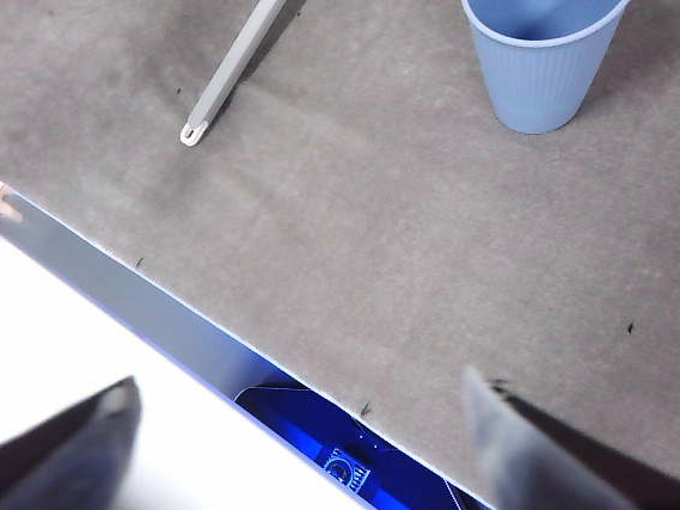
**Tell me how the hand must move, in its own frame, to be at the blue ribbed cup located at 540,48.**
Right by 114 mm, up by 85 mm, forward by 172 mm

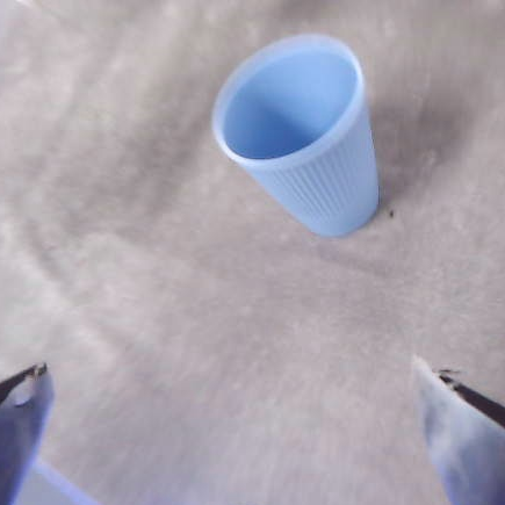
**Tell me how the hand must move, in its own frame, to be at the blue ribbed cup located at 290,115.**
Right by 34 mm, up by 48 mm, forward by 224 mm

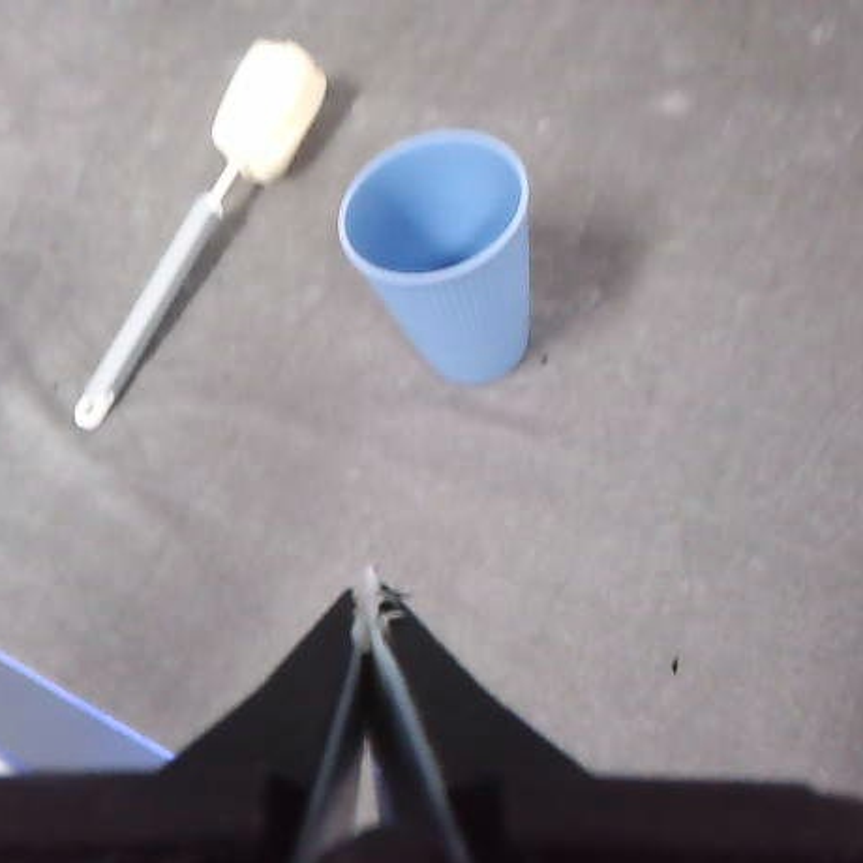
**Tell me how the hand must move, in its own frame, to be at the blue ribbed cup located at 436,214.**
Right by 33 mm, up by 29 mm, forward by 308 mm

